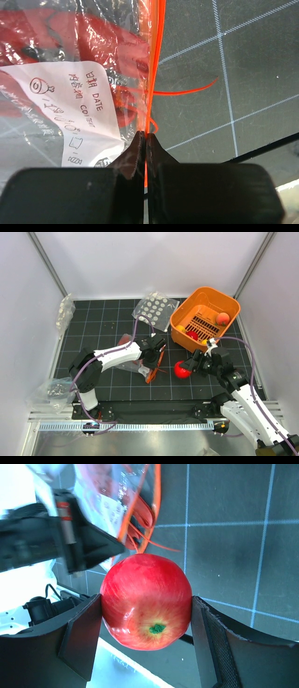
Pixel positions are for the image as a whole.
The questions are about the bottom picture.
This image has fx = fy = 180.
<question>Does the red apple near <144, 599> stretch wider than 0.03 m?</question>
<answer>Yes</answer>
